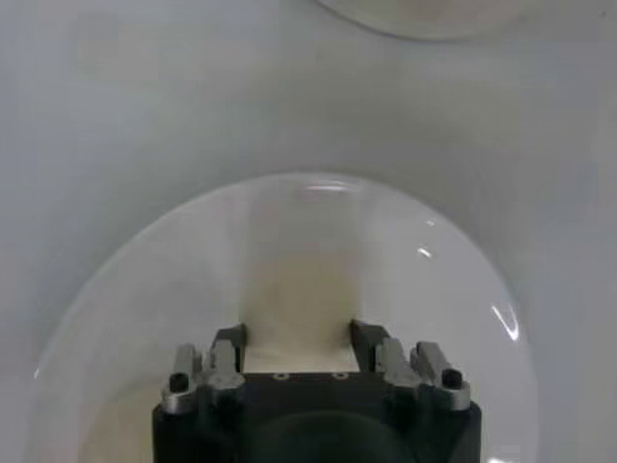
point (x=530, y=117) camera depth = 12.3 inches.
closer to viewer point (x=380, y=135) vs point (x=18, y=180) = Point (x=18, y=180).
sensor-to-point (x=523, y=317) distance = 12.1 inches.
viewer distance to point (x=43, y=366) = 8.1 inches.
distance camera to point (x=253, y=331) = 9.7 inches.
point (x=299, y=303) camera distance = 9.9 inches.
